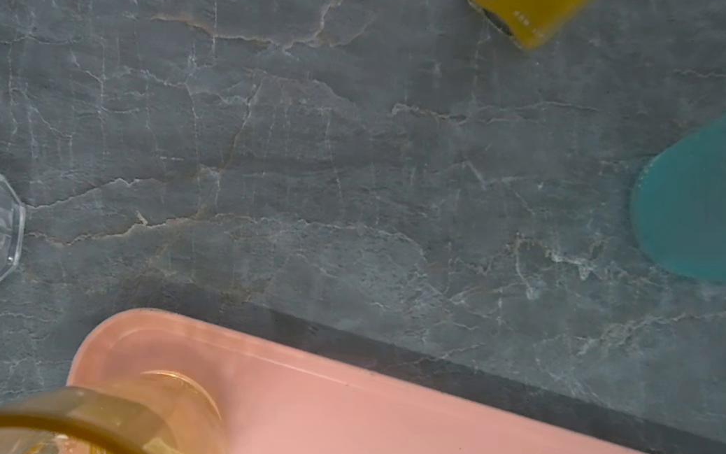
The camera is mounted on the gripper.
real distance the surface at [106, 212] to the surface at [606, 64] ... 0.242 m
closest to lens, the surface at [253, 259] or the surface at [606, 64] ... The surface at [253, 259]
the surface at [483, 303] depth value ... 0.236 m
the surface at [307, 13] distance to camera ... 0.237 m
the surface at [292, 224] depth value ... 0.221 m
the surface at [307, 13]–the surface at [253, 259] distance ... 0.113 m
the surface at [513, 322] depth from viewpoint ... 0.237 m
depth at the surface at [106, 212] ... 0.203 m
